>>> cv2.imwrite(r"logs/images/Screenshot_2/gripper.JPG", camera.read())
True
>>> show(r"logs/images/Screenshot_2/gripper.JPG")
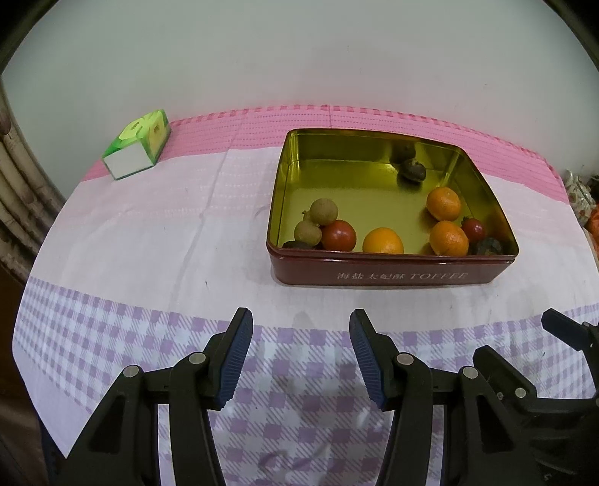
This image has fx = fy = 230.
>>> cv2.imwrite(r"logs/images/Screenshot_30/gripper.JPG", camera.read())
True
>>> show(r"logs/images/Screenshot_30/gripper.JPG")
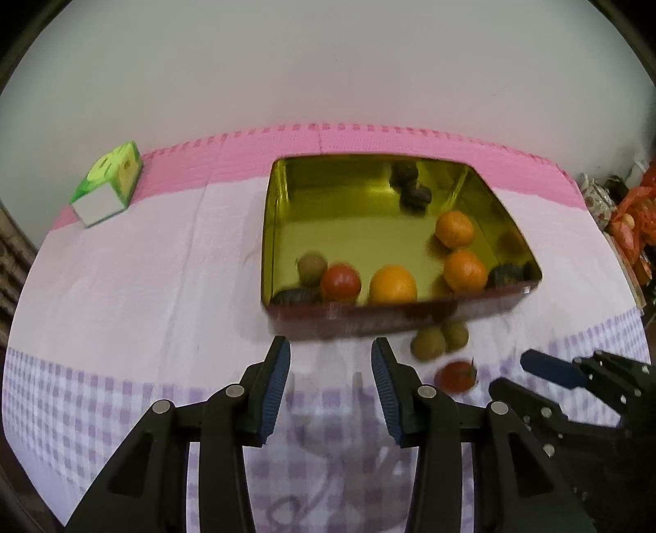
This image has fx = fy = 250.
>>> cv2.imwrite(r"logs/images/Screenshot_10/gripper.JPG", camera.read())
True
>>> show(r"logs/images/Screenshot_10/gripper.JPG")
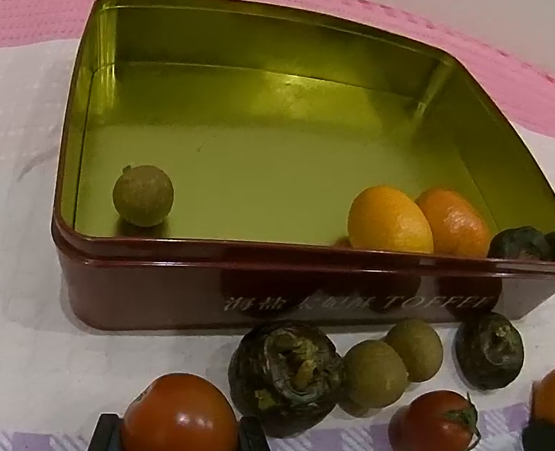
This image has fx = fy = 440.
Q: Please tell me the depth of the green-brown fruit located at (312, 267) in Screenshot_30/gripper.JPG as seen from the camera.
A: ~0.201 metres
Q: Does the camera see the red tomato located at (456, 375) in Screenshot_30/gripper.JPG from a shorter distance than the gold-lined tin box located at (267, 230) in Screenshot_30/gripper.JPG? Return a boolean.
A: True
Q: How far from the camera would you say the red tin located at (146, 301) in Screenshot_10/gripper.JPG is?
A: ~0.133 metres
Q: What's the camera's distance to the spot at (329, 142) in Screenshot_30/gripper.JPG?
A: ~0.353 metres
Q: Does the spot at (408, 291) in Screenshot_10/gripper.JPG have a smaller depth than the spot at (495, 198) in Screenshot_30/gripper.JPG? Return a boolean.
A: True
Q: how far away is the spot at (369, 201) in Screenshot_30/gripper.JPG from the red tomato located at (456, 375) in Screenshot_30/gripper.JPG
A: ~0.204 metres
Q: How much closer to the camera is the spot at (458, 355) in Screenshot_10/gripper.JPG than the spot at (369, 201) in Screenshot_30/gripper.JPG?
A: 0.094 metres
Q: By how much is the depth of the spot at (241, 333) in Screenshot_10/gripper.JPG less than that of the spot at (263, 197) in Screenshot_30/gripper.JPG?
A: 0.119 metres
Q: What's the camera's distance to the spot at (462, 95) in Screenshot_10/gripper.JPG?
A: ~0.277 metres
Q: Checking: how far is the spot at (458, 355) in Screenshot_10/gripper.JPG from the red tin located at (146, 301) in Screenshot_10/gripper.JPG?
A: ~0.139 metres
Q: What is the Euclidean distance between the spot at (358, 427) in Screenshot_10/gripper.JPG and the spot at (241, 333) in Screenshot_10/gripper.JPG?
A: ~0.058 metres
